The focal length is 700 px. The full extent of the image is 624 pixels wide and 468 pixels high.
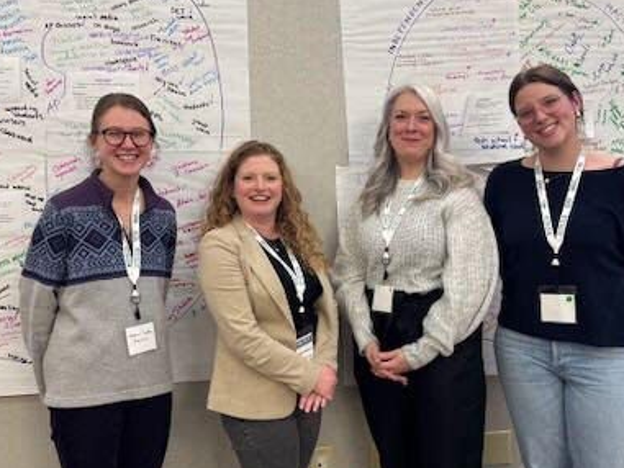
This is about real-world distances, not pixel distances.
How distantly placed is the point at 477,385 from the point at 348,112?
895 mm

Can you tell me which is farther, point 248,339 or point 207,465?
point 207,465

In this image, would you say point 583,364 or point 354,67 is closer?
point 583,364

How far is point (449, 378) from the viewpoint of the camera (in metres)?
1.82

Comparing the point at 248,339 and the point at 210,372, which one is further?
the point at 210,372

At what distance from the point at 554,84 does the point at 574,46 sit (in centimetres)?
62

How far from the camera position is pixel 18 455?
6.80ft

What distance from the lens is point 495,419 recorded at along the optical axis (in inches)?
91.1

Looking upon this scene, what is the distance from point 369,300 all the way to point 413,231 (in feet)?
0.80

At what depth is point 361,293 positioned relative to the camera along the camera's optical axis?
1955mm

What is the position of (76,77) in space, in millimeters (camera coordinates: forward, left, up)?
(1998, 674, 448)

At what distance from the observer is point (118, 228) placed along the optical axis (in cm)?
177

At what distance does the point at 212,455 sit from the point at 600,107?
169cm

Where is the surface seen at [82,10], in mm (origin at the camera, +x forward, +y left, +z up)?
(1992, 654, 638)

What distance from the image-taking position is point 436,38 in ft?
7.17

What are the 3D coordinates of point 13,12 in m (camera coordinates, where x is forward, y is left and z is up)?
(1.96, 0.84, 0.62)

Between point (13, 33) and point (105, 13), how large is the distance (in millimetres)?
257

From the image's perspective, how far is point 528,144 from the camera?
2246mm

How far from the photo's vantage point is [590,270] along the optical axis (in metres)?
1.75

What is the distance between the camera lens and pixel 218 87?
6.83ft

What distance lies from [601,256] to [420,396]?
0.59 meters
